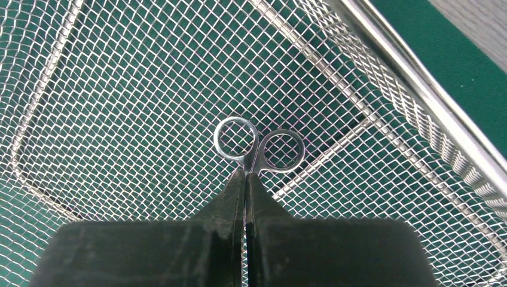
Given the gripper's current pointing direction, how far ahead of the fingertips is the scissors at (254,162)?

9 mm forward.

